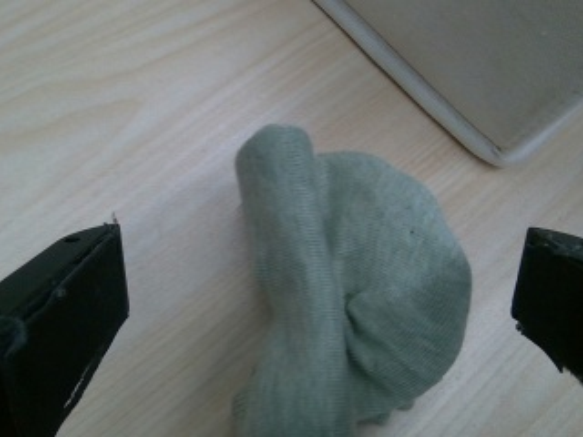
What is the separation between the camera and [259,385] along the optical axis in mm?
92

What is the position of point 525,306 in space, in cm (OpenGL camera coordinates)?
(4.9, -1.9, -8.4)

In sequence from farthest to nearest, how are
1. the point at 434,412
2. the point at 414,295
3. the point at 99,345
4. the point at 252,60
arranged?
the point at 252,60, the point at 434,412, the point at 414,295, the point at 99,345

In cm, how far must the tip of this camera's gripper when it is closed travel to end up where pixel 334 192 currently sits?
1.6

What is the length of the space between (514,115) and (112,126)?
146 mm

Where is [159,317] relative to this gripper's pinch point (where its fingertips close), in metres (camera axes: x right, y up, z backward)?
(-0.051, -0.025, -0.016)

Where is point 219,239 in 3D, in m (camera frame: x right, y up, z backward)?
(-0.026, -0.007, -0.141)

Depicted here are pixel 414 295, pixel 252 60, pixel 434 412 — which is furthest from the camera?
pixel 252 60

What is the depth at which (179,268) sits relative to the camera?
13.6 centimetres

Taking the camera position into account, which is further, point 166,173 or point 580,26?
point 166,173

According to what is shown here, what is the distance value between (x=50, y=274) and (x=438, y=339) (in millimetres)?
89

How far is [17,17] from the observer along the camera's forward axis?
160mm

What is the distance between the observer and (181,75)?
160 mm

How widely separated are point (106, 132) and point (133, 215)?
3.6 centimetres

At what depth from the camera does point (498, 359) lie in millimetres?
139

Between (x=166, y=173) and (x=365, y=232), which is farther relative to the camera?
(x=166, y=173)

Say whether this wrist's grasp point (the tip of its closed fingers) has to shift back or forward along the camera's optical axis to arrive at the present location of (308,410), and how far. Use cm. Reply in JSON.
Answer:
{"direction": "back", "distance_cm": 2.3}

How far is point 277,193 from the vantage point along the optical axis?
103 millimetres

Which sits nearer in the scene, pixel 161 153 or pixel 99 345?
pixel 99 345

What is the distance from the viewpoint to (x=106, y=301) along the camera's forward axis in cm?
7.8

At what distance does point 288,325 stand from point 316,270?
1.5 centimetres

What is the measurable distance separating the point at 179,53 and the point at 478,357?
164mm

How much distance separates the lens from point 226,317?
0.13 metres

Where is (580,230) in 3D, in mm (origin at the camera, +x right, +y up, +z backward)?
(116, -5, -159)

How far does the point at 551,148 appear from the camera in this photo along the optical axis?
0.561ft

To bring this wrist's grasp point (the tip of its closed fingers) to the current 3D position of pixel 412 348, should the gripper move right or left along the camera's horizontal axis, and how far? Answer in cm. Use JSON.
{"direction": "right", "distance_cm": 2.4}

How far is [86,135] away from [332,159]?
9.4cm
